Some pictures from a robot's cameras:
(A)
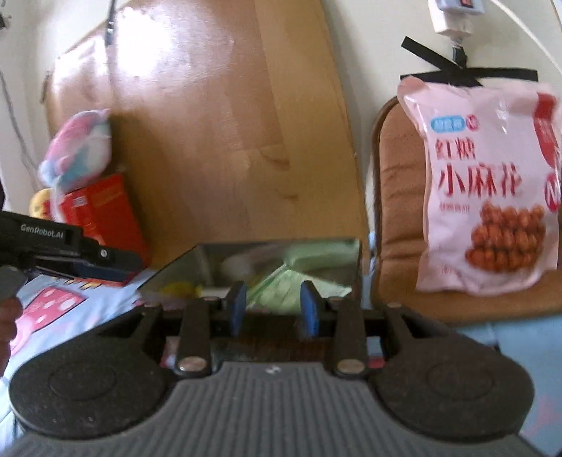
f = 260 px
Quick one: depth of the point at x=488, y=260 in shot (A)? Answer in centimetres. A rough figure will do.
Approximately 22 cm.
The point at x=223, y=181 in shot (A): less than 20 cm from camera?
No
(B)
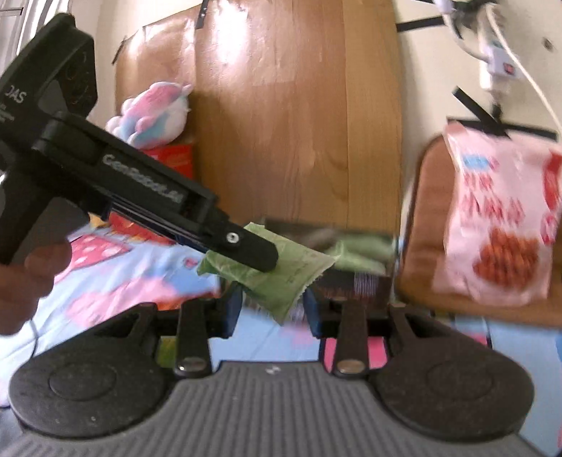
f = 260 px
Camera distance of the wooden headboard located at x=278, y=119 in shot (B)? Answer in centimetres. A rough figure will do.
It's 44 cm away.
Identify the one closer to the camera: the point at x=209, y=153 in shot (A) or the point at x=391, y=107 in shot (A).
The point at x=391, y=107 in shot (A), by the look of it.
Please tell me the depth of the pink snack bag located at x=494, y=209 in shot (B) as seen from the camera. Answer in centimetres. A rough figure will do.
Roughly 26 cm from the viewpoint.
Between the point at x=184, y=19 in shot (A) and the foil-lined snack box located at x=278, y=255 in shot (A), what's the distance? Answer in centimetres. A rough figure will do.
The distance is about 37 cm.
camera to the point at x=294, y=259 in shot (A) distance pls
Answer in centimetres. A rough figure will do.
Close to 30 cm.
